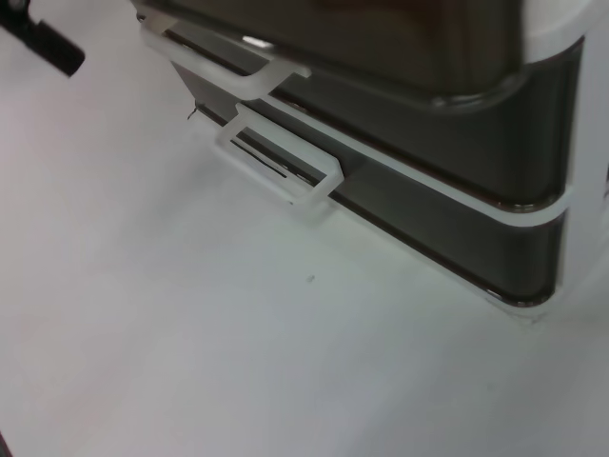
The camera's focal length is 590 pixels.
Along the camera's viewing axis, the spot at (x=305, y=272) is 38cm out.
From the viewpoint of this photo, the spot at (x=289, y=424) is 34cm away.
The scene depth at the spot at (x=489, y=278) is 32cm.
The spot at (x=560, y=378) is at a depth of 31cm.
